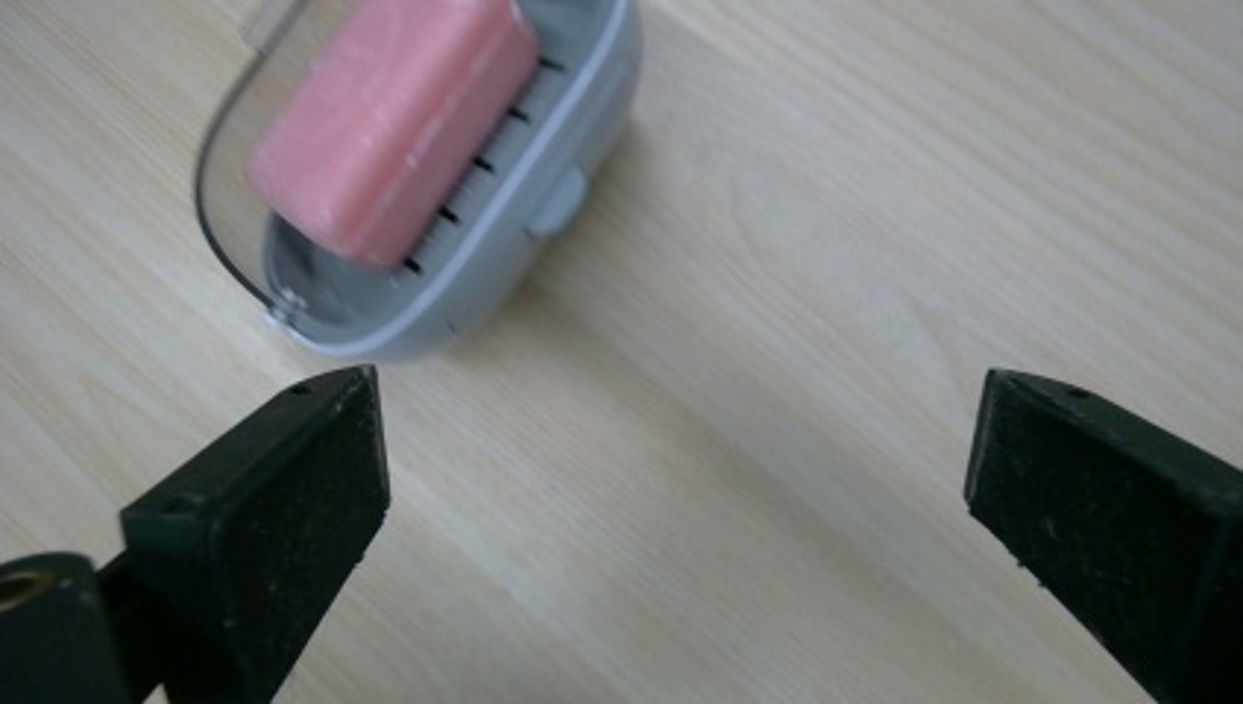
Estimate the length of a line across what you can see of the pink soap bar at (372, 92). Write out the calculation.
Real size ≈ 4.5 cm
Edges: (319, 56), (471, 160)
Apparent size = √((471 − 319)² + (160 − 56)²) = 184 px
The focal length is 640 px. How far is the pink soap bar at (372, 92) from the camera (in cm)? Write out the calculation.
Depth = focal length × real size ÷ apparent size = 640 × 4.5 ÷ 184 = 15.7 cm
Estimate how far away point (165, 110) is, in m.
0.228
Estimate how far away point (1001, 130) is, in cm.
20.2
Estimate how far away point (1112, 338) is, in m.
0.193
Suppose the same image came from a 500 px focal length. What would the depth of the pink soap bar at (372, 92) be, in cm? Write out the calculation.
Depth = focal length × real size ÷ apparent size = 500 × 4.5 ÷ 184 = 12.2 cm
